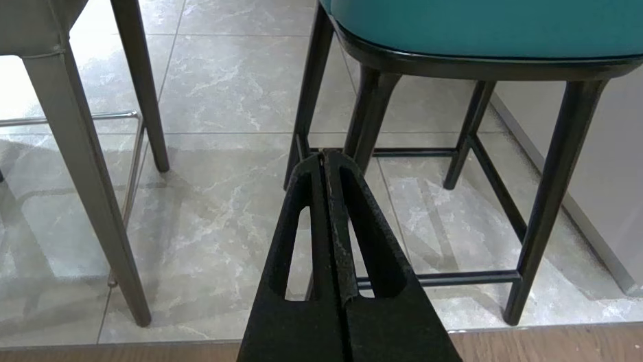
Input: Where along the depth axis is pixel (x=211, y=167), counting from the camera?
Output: I'd estimate 110.7 cm.
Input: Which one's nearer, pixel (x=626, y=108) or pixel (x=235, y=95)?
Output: Pixel (x=626, y=108) is closest.
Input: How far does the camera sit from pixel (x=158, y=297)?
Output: 82.6 cm or so.
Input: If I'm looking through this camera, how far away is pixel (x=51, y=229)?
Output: I'd say 91.3 cm.
